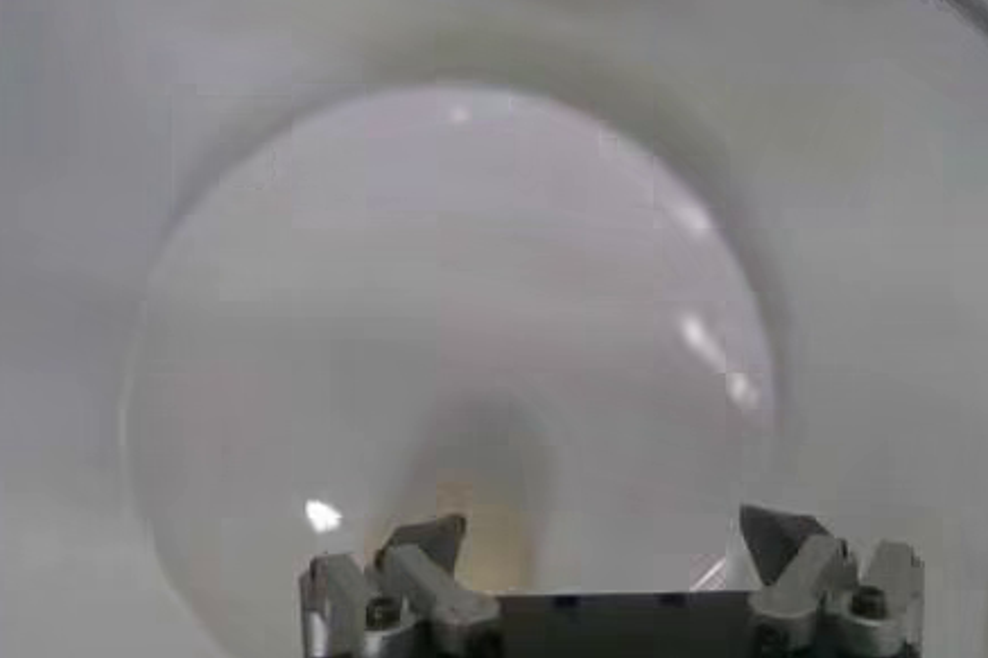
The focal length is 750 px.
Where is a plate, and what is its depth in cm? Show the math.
Pixel: (453, 326)
Opposite edges: (125, 461), (744, 283)
Apparent size = sqrt((744 - 125)^2 + (461 - 283)^2) = 644 px
True size: about 31.3 cm
Depth = focal length * true size / apparent size = 750 * 31.3 / 644 = 36.5 cm
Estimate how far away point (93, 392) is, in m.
0.360
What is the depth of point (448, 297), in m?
0.387
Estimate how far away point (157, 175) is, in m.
0.370
